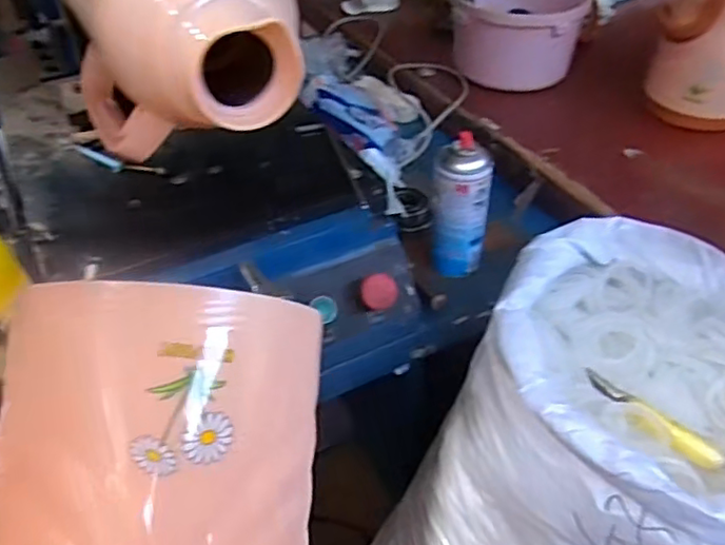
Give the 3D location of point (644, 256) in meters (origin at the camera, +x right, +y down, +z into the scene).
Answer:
(0.298, -0.017, 0.690)

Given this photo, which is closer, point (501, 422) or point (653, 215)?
point (501, 422)

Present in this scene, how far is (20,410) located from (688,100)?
2.732 ft

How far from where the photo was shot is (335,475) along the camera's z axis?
3.486 feet

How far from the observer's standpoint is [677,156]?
0.880 meters

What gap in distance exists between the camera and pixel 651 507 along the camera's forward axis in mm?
514

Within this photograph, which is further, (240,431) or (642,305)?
(642,305)

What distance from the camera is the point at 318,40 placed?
107.7 centimetres

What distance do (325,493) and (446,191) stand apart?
0.602m

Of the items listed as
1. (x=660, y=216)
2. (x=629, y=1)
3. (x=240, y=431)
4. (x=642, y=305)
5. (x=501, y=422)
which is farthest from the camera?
(x=629, y=1)

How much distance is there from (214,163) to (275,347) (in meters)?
0.393

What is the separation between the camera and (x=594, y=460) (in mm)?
522

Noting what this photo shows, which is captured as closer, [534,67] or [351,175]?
[351,175]

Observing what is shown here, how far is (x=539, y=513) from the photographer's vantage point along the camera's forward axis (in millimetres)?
583

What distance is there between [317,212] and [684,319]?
0.384m

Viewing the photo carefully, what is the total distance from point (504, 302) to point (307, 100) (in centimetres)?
39.2

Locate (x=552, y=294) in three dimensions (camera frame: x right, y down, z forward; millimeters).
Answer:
(202, 24, 692)

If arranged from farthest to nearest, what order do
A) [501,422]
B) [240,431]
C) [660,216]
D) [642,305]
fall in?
[660,216] → [642,305] → [501,422] → [240,431]

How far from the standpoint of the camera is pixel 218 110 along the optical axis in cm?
41.6

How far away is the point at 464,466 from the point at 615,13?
804mm

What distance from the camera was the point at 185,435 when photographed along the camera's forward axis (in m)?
0.275

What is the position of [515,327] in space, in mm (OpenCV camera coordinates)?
(142, 51, 606)

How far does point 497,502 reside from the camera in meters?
0.630
